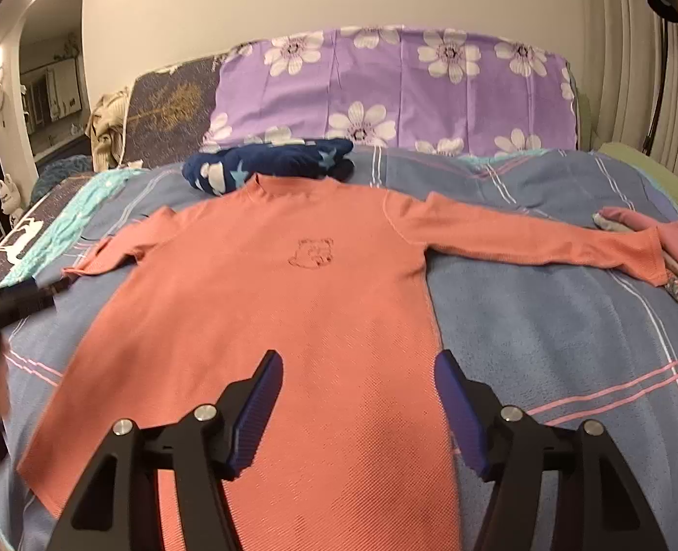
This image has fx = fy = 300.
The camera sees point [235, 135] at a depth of 989mm.
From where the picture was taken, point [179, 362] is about 230mm away.
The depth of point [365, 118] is 937mm.
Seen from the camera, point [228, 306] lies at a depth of 285mm.
